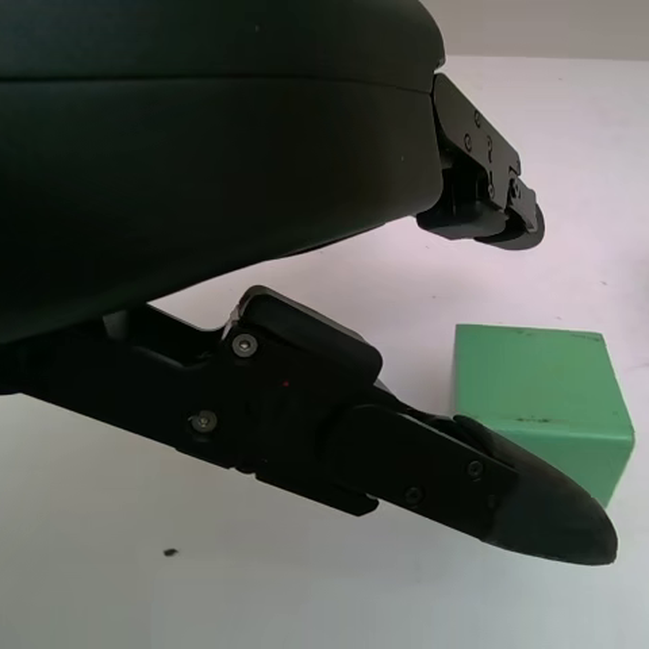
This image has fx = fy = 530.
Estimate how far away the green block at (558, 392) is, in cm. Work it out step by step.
Real size ≈ 6.0 cm
Edges: (458, 328), (633, 440)
Size in the image = √((633 - 458)² + (440 - 328)²) = 208 px
Distance = focal length × real size / size in the image = 530 × 6.0 / 208 = 15.3 cm
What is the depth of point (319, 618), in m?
0.149
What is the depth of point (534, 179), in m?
0.350
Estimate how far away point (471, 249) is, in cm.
29.1
